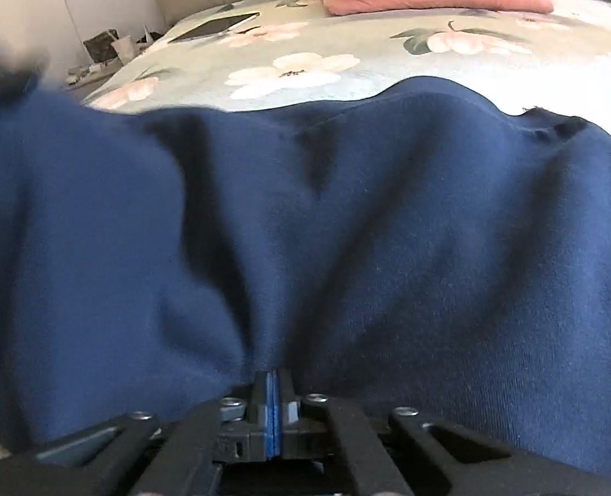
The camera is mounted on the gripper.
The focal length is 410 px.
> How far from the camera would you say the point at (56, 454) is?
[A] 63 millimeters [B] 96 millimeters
A
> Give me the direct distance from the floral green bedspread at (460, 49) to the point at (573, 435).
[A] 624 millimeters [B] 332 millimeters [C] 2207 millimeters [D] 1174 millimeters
A
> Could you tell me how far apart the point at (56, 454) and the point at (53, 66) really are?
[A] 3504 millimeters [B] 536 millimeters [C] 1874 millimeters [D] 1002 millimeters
C
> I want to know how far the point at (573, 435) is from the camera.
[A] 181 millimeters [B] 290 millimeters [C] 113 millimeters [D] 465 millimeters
C
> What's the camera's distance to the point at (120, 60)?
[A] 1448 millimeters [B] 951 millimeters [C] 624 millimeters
A
